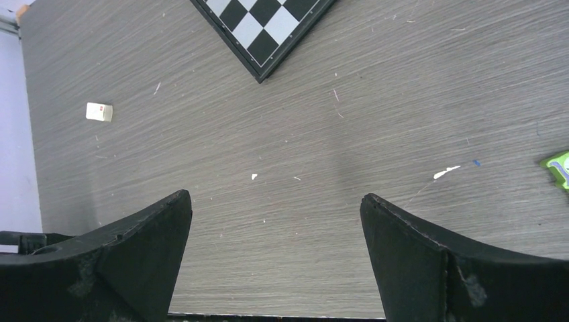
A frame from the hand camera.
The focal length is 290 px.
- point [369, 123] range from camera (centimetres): 33.2
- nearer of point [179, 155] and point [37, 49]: point [179, 155]
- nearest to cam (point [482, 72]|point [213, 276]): point [482, 72]
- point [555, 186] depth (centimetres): 26.0
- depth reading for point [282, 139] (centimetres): 38.2
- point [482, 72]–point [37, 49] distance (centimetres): 87.0
